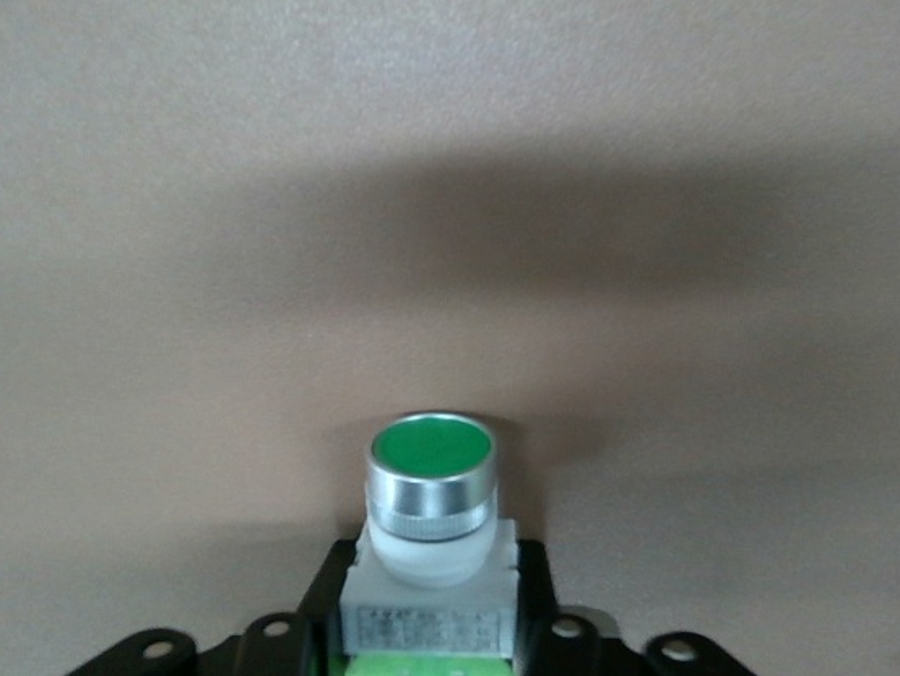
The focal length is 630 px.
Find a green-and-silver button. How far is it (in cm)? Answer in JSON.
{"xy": [428, 504], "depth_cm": 12.0}
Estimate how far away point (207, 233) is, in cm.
12.9
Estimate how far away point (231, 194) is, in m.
0.126
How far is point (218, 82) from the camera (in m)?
0.118
